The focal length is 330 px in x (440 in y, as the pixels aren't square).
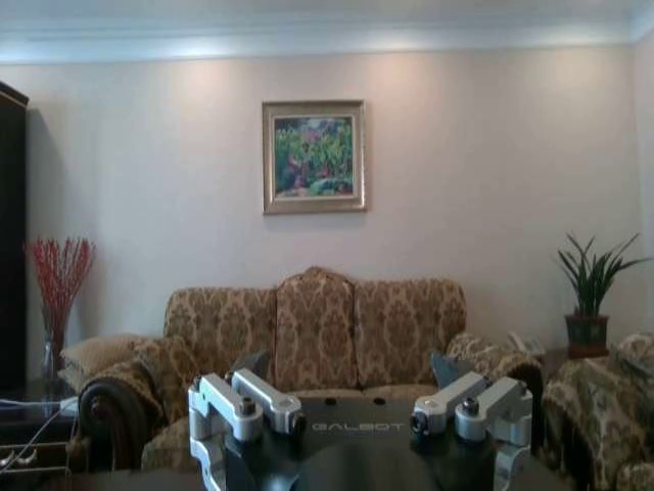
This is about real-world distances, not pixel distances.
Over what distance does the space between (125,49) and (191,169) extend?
92.3 centimetres

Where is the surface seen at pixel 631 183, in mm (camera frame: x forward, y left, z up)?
(2714, -2474, 400)

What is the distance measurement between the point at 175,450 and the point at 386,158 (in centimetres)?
206.3

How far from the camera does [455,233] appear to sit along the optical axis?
2.651 m

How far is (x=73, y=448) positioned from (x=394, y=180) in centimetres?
237.2

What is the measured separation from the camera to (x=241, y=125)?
105.16 inches

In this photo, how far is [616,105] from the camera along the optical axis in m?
2.750

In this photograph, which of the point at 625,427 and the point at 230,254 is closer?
the point at 625,427

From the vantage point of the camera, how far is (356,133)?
2661 millimetres

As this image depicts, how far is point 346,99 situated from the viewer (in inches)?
106.02

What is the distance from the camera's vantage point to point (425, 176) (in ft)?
8.775

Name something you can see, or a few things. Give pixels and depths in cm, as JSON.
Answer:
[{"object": "potted plant", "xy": [593, 297], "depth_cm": 239.5}, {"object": "patterned sofa", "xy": [307, 349], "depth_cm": 224.0}, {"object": "framed painting", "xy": [313, 155], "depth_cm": 265.8}, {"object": "vase", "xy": [50, 361], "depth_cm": 231.5}]

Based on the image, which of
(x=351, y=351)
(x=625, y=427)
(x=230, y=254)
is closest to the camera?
(x=625, y=427)

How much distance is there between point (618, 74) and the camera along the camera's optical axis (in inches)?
109.05

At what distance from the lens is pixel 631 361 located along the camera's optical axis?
141.5cm

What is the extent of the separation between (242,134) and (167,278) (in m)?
1.037

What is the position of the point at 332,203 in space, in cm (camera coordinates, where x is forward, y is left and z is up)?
(265.8, -2.2, 27.5)
